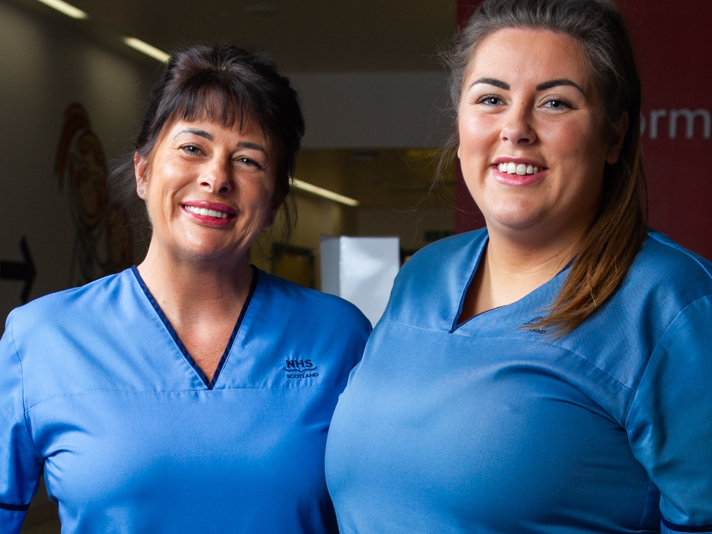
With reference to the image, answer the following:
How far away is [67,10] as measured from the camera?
5605 mm

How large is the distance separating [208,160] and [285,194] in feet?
0.62

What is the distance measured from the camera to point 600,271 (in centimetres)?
108

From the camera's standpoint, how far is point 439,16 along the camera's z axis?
19.6ft

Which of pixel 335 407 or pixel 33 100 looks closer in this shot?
pixel 335 407

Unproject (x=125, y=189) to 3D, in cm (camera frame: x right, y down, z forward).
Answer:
(-47, -16, 168)

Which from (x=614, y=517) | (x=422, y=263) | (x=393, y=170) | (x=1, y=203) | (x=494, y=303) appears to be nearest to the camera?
(x=614, y=517)

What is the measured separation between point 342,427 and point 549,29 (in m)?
0.65

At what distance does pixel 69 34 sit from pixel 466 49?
5392 mm

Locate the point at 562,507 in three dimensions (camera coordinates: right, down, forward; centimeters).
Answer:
(25, 30, 100)

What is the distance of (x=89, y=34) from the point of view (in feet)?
20.3

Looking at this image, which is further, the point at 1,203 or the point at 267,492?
the point at 1,203

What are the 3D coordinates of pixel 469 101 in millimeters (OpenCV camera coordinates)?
(163, -238, 1174)

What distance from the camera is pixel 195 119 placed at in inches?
55.0

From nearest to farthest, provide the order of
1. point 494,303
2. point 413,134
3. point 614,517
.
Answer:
point 614,517, point 494,303, point 413,134

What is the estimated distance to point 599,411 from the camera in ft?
3.29

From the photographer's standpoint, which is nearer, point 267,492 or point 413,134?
point 267,492

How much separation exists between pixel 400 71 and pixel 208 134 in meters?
6.47

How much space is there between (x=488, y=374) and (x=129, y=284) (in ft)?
2.42

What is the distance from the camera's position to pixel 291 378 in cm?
144

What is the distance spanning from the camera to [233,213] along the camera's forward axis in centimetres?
140

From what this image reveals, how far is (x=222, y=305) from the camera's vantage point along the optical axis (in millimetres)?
1497

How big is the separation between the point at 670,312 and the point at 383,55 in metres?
6.29
